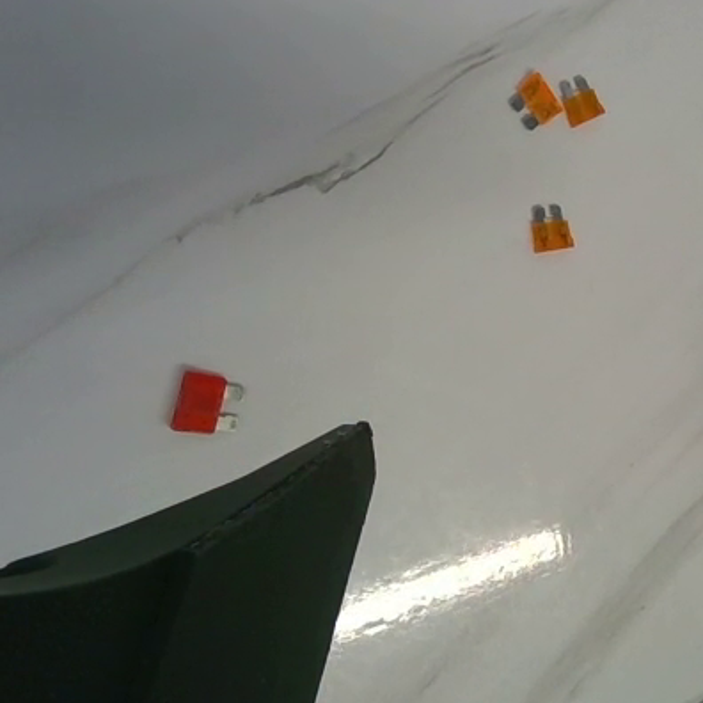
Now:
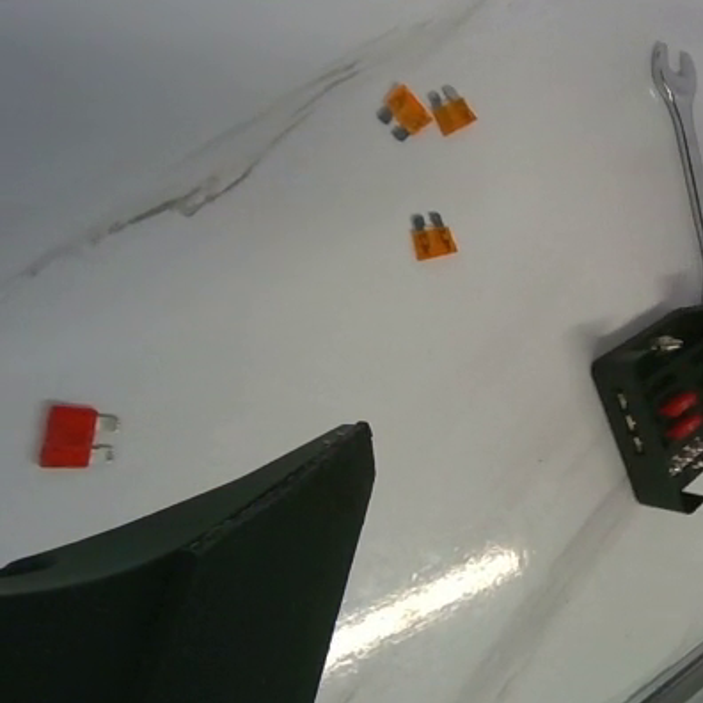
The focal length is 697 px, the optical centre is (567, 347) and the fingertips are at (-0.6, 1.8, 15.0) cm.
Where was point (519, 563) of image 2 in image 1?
[602, 564]
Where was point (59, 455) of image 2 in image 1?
[189, 420]
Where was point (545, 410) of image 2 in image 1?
[645, 412]
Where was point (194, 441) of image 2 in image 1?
[312, 416]
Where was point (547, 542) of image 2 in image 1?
[632, 546]
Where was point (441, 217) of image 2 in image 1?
[561, 210]
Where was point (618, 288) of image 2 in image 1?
out of view
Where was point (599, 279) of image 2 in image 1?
out of view
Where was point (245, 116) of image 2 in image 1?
[385, 95]
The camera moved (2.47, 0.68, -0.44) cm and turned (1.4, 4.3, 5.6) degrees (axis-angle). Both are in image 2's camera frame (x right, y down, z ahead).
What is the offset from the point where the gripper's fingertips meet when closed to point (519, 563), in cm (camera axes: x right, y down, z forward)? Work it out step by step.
In image 1: (602, 564)
Lens distortion: small
Corrected for the turn = (602, 564) rotated by (-1.4, -4.3, -5.6) degrees = (572, 580)
Disparity in x = 572 - 519 = 53 px
Pixels from centre = 572 - 567 = 5 px
Depth = (focal length * move right - pixels from centre * move ahead) / disparity = (697 * 2.47 - 5 * (-0.44)) / 53 = (1721.59 - (-2.2)) / 53 = 1723.79 / 53 = 32.5 cm
Right of the camera = (x - centre x) * depth / focal length = (519 - 567) * 32.5 / 697 = -2.2 cm
Down from the camera = (y - centre y) * depth / focal length = (563 - 347) * 32.5 / 697 = 10.1 cm
Offset = (right, down, depth) - fingertips = (-2.2, 10.1, 32.5) - (-0.6, 1.8, 15.0) = (-1.6, 8.3, 17.5) cm
If I closed now, would that point be between the fingertips? no
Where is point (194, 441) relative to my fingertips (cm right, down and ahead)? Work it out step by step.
In image 1: (312, 416)
Lens distortion: small
Corrected for the turn = (312, 416) rotated by (-1.4, -4.3, -5.6) degrees = (259, 464)
Disparity in x = 259 - 194 = 65 px
Pixels from centre = 259 - 567 = -308 px
Depth = (focal length * move right - pixels from centre * move ahead) / disparity = (697 * 2.47 - (-308) * (-0.44)) / 65 = (1721.59 - 135.52) / 65 = 1586.07 / 65 = 24.4 cm
Right of the camera = (x - centre x) * depth / focal length = (194 - 567) * 24.4 / 697 = -13.1 cm
Down from the camera = (y - centre y) * depth / focal length = (441 - 347) * 24.4 / 697 = 3.3 cm
Offset = (right, down, depth) - fingertips = (-13.1, 3.3, 24.4) - (-0.6, 1.8, 15.0) = (-12.5, 1.5, 9.4) cm
If I closed now, would that point be between the fingertips? no
